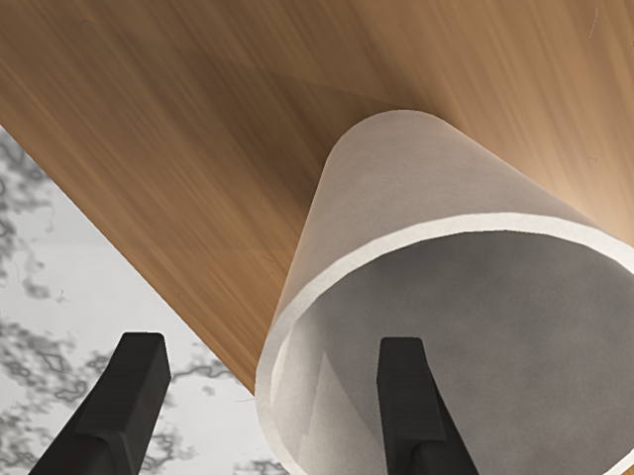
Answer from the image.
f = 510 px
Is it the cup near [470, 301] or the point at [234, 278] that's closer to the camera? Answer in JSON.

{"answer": "cup near [470, 301]"}

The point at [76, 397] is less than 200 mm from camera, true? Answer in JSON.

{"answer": false}

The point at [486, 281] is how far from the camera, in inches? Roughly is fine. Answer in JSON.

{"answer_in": 6}

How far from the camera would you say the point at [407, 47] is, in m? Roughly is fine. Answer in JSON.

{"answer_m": 0.17}

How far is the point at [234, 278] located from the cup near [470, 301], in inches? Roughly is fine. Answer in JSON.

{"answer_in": 4}

